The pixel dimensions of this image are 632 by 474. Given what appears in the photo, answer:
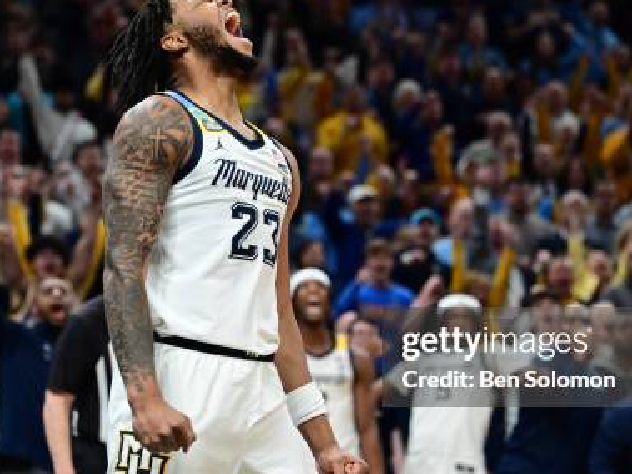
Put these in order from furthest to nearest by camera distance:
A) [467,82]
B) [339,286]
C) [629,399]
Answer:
[467,82], [339,286], [629,399]

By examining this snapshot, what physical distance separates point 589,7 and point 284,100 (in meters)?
7.34

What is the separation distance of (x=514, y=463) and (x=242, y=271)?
35.6ft

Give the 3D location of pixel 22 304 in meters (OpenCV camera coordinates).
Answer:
(-1.83, 0.42, 23.10)

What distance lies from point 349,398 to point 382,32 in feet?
54.2

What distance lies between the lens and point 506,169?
30.5m

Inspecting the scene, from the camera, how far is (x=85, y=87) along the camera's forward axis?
33.9 m

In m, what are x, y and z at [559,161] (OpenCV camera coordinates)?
(2.08, -0.65, 31.58)

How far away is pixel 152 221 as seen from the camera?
967cm

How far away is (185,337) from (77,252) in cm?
1489

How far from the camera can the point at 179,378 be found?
9.65 m

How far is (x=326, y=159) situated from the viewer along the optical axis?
1124 inches

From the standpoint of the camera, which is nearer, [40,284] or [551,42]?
[40,284]

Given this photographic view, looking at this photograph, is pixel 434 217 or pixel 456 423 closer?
pixel 456 423

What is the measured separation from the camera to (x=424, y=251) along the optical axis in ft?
86.0

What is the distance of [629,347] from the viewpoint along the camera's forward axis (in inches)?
805

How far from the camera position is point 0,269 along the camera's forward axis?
2374 cm

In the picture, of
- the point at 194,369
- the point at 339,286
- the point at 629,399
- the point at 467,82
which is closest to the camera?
the point at 194,369

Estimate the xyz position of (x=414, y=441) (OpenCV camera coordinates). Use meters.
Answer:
(0.56, 1.17, 21.17)

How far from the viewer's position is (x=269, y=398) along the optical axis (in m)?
9.98

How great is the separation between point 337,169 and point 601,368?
1271 cm

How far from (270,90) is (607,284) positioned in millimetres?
7757

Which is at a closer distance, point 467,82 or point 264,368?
point 264,368
